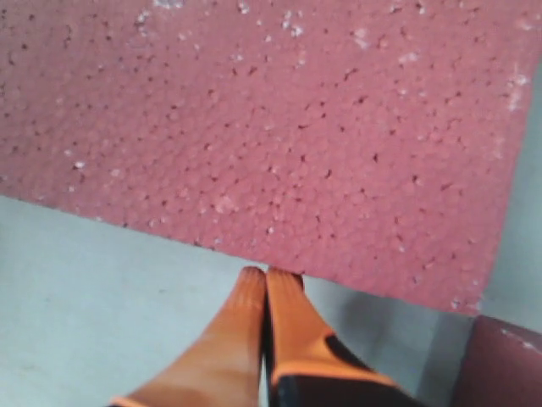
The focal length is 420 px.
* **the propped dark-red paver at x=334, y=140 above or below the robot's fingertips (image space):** above
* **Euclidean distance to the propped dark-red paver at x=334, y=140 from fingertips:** 4.8 centimetres
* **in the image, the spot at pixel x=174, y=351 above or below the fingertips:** below
